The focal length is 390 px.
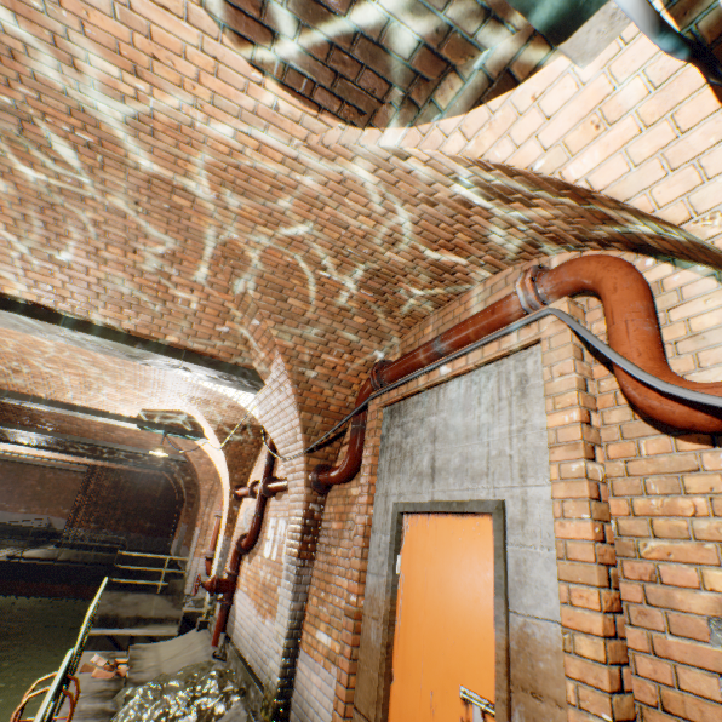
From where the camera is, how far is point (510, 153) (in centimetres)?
180

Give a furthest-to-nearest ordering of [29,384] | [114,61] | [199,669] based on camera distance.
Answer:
[29,384] > [199,669] > [114,61]

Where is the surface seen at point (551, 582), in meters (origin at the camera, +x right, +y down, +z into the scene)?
(0.99, 1.15, 1.98)

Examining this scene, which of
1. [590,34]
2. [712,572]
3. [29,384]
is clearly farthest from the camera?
[29,384]

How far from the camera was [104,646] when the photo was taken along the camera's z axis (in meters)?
7.41

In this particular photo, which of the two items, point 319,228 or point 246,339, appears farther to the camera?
point 246,339

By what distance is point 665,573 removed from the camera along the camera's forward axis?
1649 millimetres

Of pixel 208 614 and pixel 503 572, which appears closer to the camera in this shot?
pixel 503 572

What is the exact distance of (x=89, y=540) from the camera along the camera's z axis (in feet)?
62.4

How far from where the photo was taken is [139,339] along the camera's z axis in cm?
458

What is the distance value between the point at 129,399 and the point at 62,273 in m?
4.87

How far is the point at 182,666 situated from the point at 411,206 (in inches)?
317

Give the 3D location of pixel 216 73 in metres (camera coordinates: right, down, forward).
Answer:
(-0.75, -1.48, 2.04)

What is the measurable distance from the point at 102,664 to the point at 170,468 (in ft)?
37.6

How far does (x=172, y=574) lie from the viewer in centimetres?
1471

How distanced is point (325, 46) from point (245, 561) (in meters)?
7.96

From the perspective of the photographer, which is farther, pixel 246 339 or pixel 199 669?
pixel 199 669

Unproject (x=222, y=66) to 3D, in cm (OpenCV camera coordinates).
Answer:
(-70, -149, 199)

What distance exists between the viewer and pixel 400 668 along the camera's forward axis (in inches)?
110

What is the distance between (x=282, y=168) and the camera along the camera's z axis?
2.60 metres

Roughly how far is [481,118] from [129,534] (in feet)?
79.4

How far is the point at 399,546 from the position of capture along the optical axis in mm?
3213

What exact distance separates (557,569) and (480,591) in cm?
67
